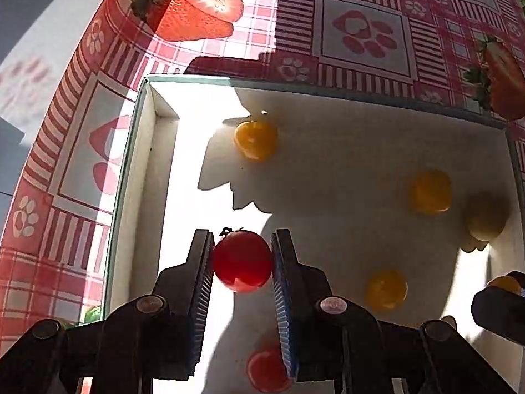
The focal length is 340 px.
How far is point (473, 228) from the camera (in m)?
0.158
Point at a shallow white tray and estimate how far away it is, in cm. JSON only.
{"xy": [333, 184], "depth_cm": 17.3}
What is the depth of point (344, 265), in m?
0.157
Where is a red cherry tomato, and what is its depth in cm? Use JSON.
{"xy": [240, 257], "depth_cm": 11.7}
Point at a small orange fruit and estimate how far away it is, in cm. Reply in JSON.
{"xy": [253, 136], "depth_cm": 16.5}
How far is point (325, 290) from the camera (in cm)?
8.6
